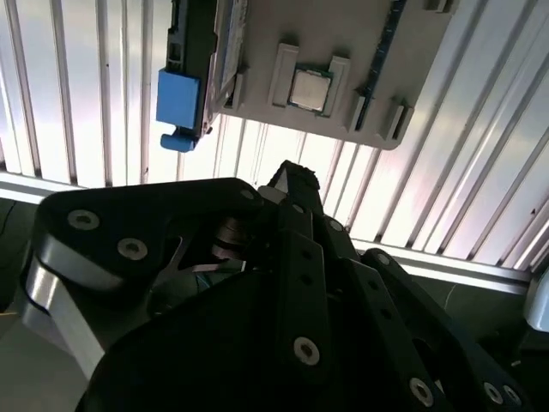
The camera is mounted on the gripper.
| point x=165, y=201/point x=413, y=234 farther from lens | point x=413, y=234 |
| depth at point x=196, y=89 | 171 millimetres |
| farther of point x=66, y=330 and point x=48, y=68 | point x=48, y=68 |
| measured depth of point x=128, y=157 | 367 millimetres |
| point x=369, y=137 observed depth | 337 millimetres |
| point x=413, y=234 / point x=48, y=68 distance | 425 millimetres |
